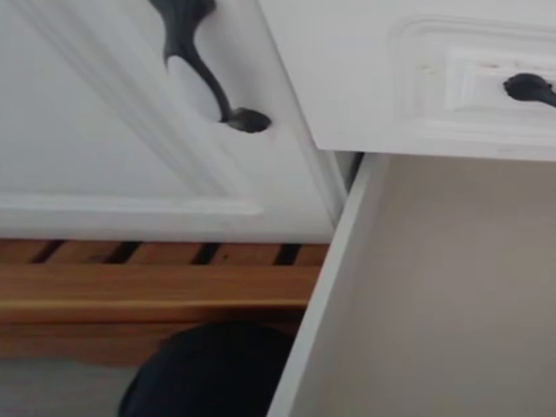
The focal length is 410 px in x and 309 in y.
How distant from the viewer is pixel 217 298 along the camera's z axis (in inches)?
23.97

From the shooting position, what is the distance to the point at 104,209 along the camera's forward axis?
52.8cm

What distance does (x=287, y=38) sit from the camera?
228mm

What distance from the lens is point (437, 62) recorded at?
0.216 m

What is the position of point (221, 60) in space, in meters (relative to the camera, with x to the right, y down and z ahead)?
(-0.037, -0.107, 0.265)

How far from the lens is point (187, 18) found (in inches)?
8.59

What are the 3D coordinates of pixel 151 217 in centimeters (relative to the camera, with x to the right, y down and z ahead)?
(-10.6, 0.3, 54.1)

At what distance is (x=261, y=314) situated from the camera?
58.5 cm

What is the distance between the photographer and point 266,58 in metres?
0.252

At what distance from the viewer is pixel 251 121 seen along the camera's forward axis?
31.4 cm

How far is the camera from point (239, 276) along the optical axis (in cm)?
62.9
